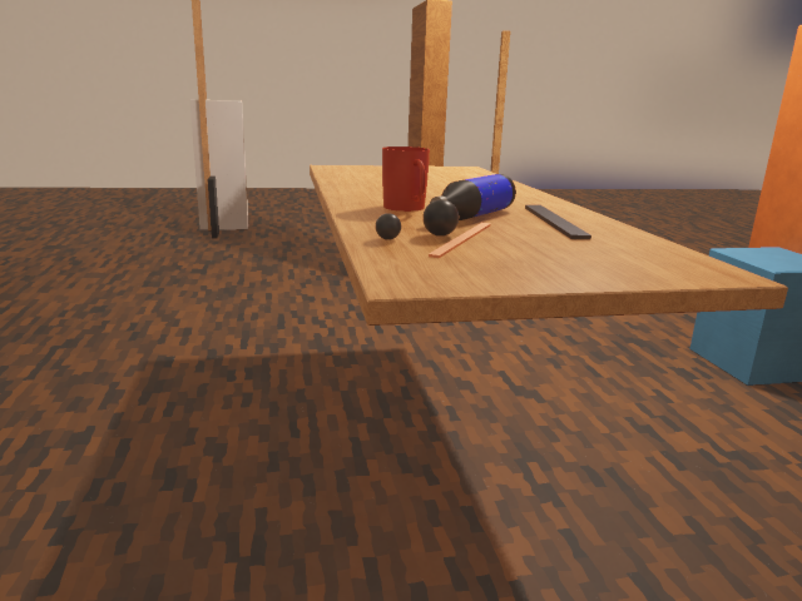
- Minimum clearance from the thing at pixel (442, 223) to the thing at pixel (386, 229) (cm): 4cm
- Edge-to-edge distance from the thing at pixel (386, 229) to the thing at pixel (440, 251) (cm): 7cm
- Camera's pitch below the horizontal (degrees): 19 degrees
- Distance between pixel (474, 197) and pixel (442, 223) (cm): 15cm
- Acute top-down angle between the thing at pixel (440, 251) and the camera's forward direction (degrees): 24 degrees
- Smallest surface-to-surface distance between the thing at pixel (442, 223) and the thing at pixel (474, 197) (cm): 4cm
